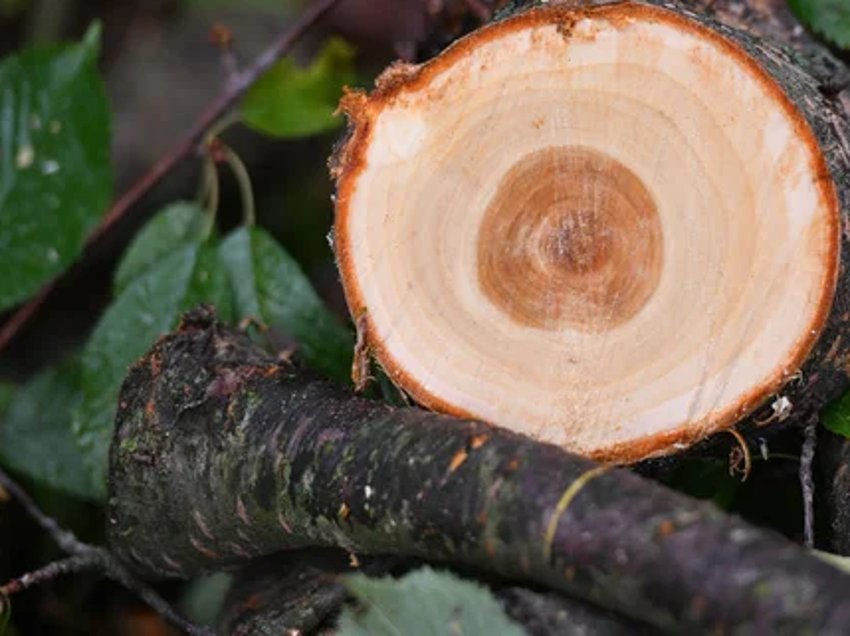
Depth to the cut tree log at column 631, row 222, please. 512 millimetres
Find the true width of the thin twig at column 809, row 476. 3 millimetres
